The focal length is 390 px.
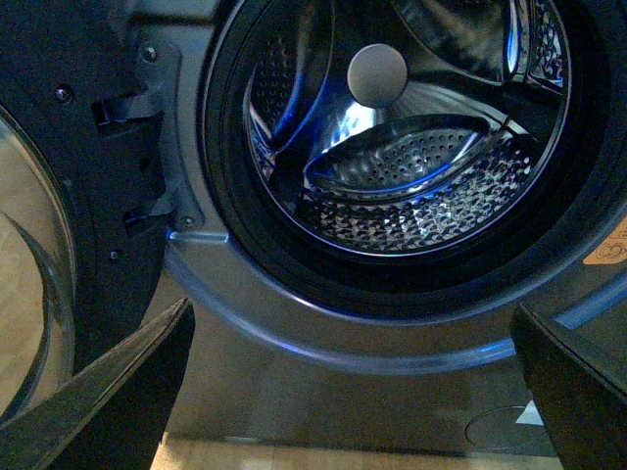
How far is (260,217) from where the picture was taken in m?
0.39

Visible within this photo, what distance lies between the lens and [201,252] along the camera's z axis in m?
0.38

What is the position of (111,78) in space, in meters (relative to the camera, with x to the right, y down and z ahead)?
(-0.131, -0.105, 0.252)

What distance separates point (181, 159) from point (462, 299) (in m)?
0.31

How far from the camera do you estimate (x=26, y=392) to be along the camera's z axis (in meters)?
0.23

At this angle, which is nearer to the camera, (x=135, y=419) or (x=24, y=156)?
(x=135, y=419)

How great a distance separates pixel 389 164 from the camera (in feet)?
2.58

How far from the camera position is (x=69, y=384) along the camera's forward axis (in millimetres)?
68

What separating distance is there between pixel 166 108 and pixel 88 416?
28.7cm

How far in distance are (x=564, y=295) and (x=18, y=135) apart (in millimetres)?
464

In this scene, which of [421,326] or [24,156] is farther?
[421,326]

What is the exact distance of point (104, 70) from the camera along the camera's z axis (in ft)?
0.81

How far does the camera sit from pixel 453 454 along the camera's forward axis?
0.58 m

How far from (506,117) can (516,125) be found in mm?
43

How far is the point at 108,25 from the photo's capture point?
24.9 cm

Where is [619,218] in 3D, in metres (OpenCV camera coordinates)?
(0.272, -0.019, 0.344)

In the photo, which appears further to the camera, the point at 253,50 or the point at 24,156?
the point at 253,50

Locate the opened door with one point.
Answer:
(40, 294)
